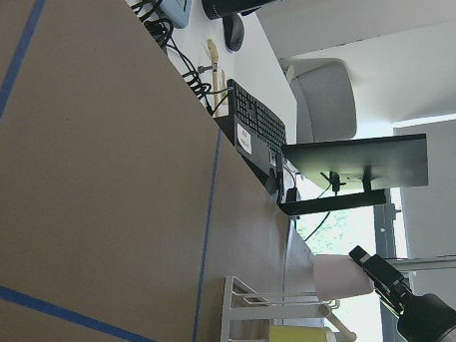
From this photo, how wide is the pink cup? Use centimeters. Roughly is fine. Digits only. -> 8
